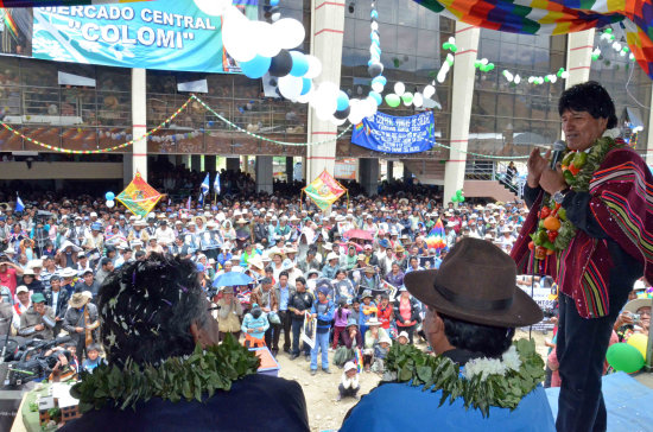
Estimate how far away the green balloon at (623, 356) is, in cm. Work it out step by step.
Opposite edges: (606, 359), (644, 359)
Real span ≈ 30.6 cm
Span in pixels = 644 - 606 = 38 px
Focal length ≈ 510 px
Depth = focal length × real span / span in pixels = 510 × 30.6 / 38 = 410.7 cm
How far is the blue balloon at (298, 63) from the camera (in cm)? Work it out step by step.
Opposite edges: (297, 51), (297, 77)
Real span ≈ 28.4 cm
Span in pixels = 77 - 51 = 26 px
Depth = focal length × real span / span in pixels = 510 × 28.4 / 26 = 557.1 cm
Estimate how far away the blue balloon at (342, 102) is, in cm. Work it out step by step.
Opposite edges: (342, 90), (341, 111)
Real span ≈ 26.6 cm
Span in pixels = √((342 - 341)² + (111 - 90)²) = 21 px
Depth = focal length × real span / span in pixels = 510 × 26.6 / 21 = 646.0 cm
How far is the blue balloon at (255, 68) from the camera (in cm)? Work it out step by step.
Opposite edges: (239, 63), (271, 63)
Real span ≈ 32.6 cm
Span in pixels = 271 - 239 = 32 px
Depth = focal length × real span / span in pixels = 510 × 32.6 / 32 = 519.6 cm
